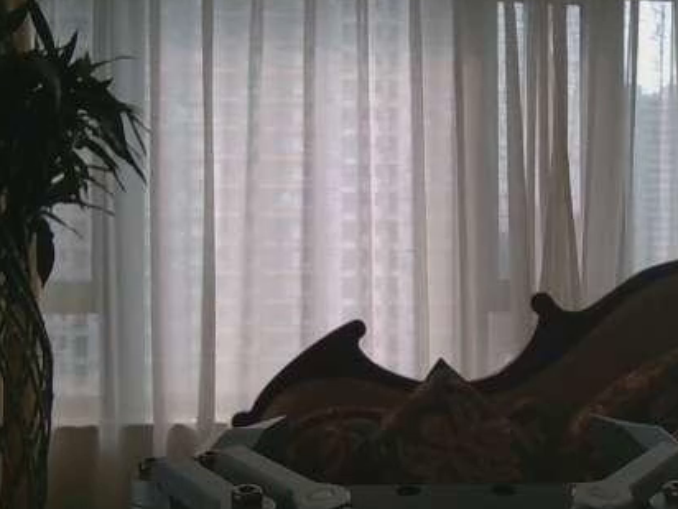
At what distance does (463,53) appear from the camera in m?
2.445

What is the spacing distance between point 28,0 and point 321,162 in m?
1.054

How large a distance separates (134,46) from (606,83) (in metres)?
1.782

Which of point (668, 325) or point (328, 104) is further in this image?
point (328, 104)

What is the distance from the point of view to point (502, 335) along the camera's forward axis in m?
2.403

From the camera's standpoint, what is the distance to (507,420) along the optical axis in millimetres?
1523

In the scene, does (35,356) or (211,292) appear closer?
(35,356)

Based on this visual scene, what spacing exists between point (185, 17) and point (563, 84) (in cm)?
143.7

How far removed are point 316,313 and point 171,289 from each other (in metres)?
0.528

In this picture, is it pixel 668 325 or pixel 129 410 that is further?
pixel 129 410

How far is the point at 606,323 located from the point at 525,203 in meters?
0.726

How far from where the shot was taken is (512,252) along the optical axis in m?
2.418

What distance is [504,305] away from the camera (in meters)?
2.409

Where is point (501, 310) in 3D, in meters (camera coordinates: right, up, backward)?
(0.615, -0.212, -2.408)

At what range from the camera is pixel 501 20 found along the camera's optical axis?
8.045 ft

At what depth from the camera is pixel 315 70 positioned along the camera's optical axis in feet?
8.011

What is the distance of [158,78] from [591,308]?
1.712 meters

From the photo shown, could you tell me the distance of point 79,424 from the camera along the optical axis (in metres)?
2.411

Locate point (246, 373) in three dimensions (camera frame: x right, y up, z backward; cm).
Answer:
(-33.8, -43.4, -239.7)

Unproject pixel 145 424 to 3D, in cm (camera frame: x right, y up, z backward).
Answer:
(-69.6, -61.5, -239.4)

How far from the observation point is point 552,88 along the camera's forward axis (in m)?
2.441
